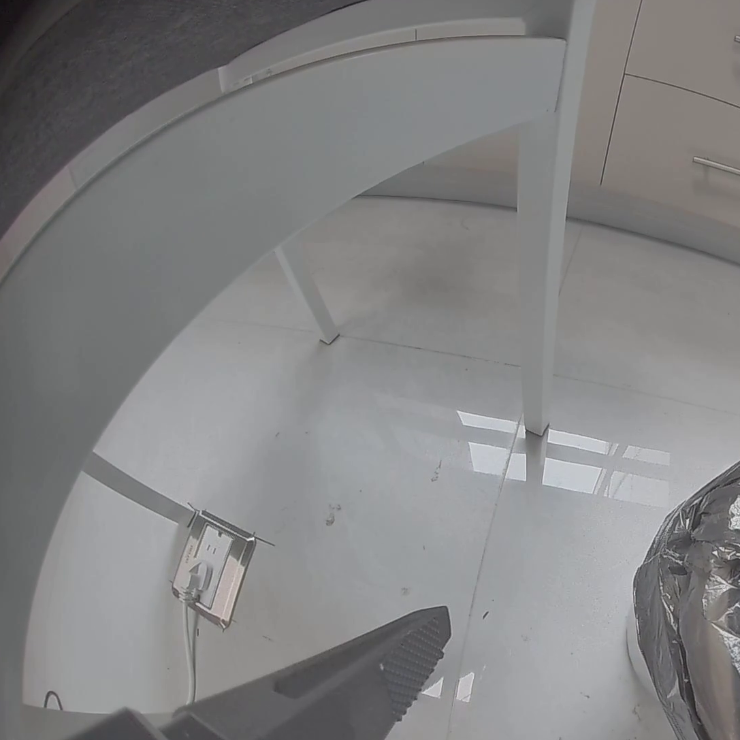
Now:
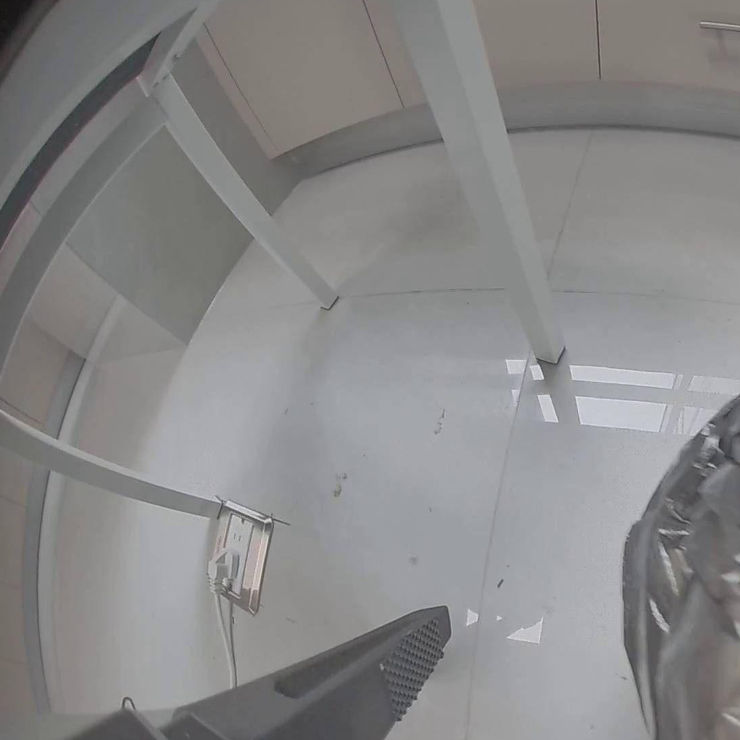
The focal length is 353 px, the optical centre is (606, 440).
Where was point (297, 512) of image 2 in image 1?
[283, 535]
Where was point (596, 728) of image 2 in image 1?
[564, 739]
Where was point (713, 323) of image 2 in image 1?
[667, 416]
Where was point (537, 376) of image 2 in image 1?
[521, 441]
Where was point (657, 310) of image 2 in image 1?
[625, 401]
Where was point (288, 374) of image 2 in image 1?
[281, 397]
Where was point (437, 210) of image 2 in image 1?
[441, 273]
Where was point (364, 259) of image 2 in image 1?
[367, 303]
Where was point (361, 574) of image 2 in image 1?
[350, 600]
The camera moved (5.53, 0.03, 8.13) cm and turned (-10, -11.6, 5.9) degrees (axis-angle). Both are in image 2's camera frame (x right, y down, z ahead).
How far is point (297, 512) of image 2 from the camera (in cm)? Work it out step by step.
In image 1: (283, 535)
Lens distortion: too large to triangulate
Estimated depth ≈ 30.9 cm
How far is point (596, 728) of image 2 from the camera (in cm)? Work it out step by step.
In image 1: (564, 739)
Lens distortion: too large to triangulate
Estimated depth ≈ 24.0 cm
